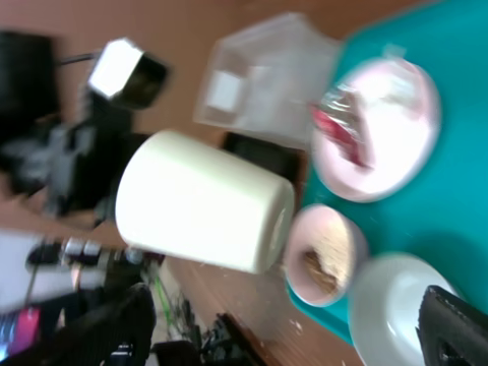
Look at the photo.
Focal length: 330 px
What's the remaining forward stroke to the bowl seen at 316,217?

about 0.301 meters

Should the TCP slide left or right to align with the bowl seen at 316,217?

right

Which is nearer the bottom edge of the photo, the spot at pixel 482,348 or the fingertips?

the spot at pixel 482,348

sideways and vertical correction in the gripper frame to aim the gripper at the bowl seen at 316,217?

right: 0.038 meters and down: 0.150 meters

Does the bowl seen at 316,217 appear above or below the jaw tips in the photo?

above

